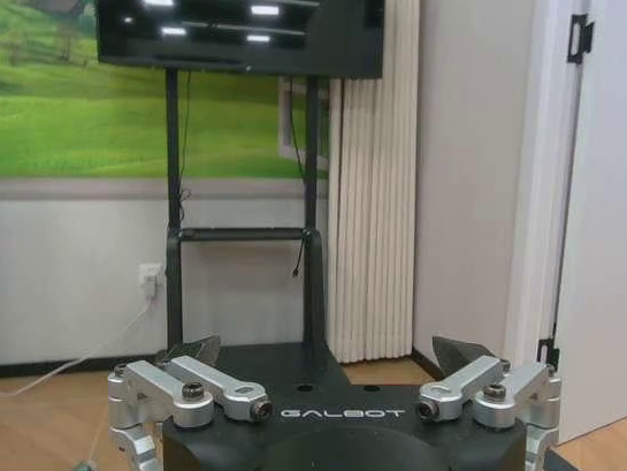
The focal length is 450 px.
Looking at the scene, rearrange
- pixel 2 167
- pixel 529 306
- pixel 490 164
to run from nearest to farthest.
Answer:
1. pixel 529 306
2. pixel 490 164
3. pixel 2 167

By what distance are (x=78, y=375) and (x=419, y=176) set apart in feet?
5.211

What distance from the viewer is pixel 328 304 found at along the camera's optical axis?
72.84 inches

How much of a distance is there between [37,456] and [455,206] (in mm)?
1555

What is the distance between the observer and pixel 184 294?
1.826 metres

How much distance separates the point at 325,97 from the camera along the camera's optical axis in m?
1.827

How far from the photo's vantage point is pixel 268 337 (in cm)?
195.1

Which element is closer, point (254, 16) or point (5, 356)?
point (254, 16)

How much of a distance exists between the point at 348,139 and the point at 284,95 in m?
0.318

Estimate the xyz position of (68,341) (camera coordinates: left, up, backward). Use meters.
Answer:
(0.968, -0.419, -1.742)

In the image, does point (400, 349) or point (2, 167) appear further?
point (400, 349)

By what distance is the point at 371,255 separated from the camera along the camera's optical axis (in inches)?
72.66

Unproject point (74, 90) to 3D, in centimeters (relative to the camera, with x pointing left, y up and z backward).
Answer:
(86.8, 52.6, -161.1)

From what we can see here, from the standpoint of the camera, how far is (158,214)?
175.4 cm

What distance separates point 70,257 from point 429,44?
1614mm

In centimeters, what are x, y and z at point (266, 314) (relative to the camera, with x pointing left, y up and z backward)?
(20.3, -34.4, -193.3)

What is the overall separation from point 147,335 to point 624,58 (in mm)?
1864

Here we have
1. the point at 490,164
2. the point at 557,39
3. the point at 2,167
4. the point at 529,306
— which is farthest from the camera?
the point at 2,167

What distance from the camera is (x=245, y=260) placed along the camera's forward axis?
1.872 meters

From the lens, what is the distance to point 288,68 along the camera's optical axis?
155.0 cm

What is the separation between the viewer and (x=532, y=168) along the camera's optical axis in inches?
49.78

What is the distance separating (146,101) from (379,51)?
2.877ft

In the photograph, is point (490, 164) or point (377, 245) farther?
point (377, 245)
